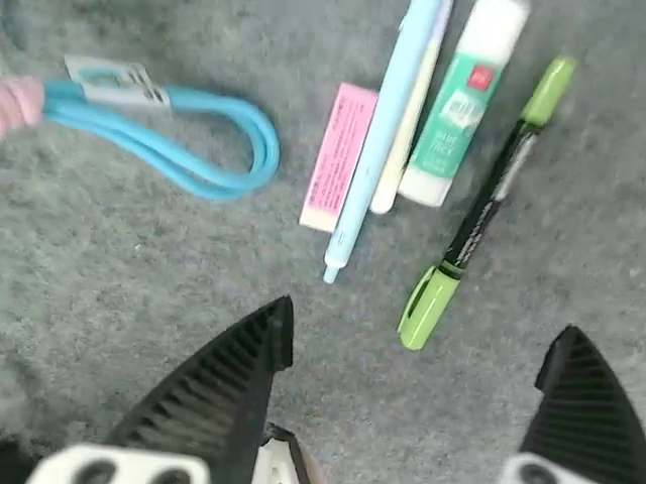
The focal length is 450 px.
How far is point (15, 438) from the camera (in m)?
0.242
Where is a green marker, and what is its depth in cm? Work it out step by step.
Position in the image: (483, 203)
Endpoints: (403, 345), (563, 57)
Apparent size = sqrt((563 - 403)**2 + (345 - 57)**2) = 329 px
Physical size ~ 14.1 cm
Distance = focal length * physical size / apparent size = 450 * 14.1 / 329 = 19.3 cm
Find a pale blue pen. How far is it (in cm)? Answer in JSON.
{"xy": [384, 131], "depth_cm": 18.3}
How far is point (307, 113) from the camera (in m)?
0.193
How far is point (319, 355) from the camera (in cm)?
23.0
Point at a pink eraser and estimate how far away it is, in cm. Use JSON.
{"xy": [337, 156], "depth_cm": 18.5}
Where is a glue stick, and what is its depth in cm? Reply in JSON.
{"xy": [464, 100], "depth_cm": 17.7}
